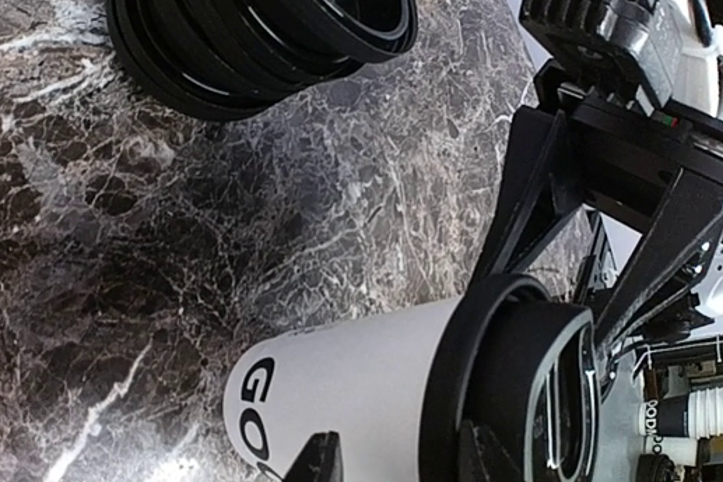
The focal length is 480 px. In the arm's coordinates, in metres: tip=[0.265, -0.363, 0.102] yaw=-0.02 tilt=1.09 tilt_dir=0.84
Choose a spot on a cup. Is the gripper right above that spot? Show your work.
Cup: at (358, 398)
Spot straight below the gripper: (399, 450)
Gap right in the image: about 0.003 m
Gap up in the image: about 0.010 m
Image right, in the arm's axes = (cos(yaw), sin(yaw)) = (cos(-0.02), sin(-0.02)) = (1.000, -0.020)
Image up, in the arm's axes = (-sin(yaw), cos(yaw)) = (0.020, 1.000)
Move = gap right * image right + gap up * image up = 0.003 * (1.000, -0.020) + 0.010 * (0.020, 1.000) = (0.003, 0.010) m
New position = tip + move = (0.265, -0.363) + (0.003, 0.010) = (0.268, -0.353) m
Distance to move = sqrt(0.003^2 + 0.010^2) = 0.010 m
Lined up (within 0.02 m)? 0.010 < 0.02, so yes
